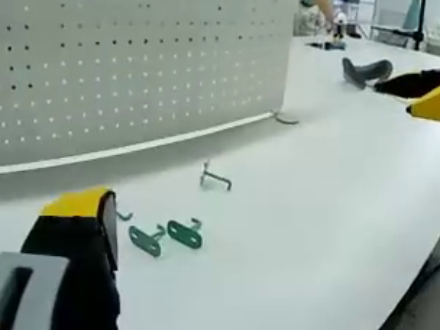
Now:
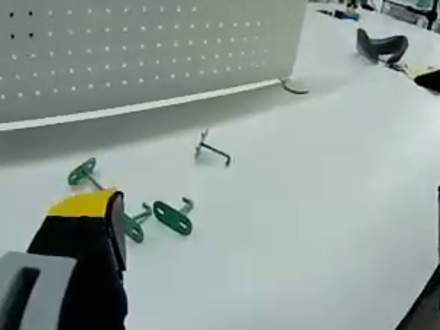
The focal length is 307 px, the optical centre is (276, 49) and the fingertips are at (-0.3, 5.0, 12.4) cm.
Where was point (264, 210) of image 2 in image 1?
[265, 225]
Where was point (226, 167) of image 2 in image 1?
[228, 191]
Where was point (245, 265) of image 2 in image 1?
[250, 272]
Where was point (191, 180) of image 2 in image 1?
[199, 203]
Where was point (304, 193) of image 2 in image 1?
[300, 209]
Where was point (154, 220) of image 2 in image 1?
[168, 238]
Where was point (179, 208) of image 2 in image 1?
[190, 226]
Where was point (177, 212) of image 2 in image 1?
[188, 229]
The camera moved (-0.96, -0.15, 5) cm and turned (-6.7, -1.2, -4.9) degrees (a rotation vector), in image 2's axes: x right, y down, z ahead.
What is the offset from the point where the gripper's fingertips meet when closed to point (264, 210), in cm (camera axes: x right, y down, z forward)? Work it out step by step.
In image 1: (265, 225)
Lens distortion: too large to triangulate
Estimated depth ≈ 29.2 cm
Right of the camera ≈ -1.3 cm
Down from the camera ≈ 17.0 cm
Offset = (right, down, depth) - fingertips = (-1.3, 17.0, 29.2) - (-0.3, 5.0, 12.4) = (-1.0, 12.0, 16.8) cm
If I closed now, would that point be between the fingertips? no
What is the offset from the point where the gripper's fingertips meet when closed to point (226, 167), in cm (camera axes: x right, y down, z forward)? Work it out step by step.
In image 1: (228, 191)
Lens distortion: too large to triangulate
Estimated depth ≈ 34.9 cm
Right of the camera ≈ -6.0 cm
Down from the camera ≈ 14.3 cm
Offset = (right, down, depth) - fingertips = (-6.0, 14.3, 34.9) - (-0.3, 5.0, 12.4) = (-5.7, 9.3, 22.5) cm
If I closed now, would that point be between the fingertips? no
